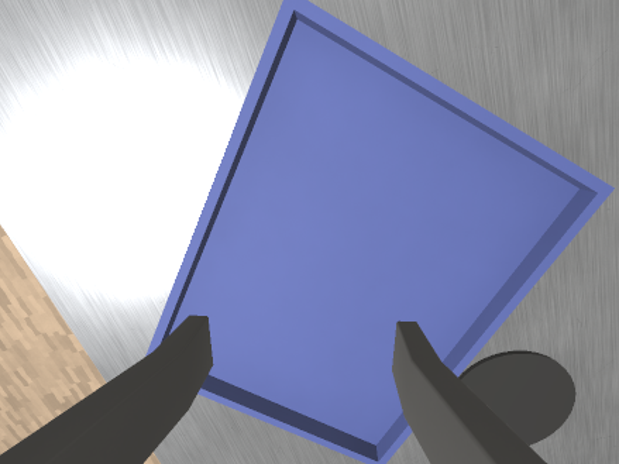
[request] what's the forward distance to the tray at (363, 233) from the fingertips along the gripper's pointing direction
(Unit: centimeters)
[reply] 10.9
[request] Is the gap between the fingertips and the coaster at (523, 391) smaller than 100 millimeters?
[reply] no
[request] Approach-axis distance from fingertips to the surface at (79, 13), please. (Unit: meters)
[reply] 0.109
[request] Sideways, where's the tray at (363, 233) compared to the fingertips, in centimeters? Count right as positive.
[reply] 3.2
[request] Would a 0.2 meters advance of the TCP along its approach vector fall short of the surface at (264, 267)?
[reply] no
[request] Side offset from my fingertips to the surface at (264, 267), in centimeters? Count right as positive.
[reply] -3.6
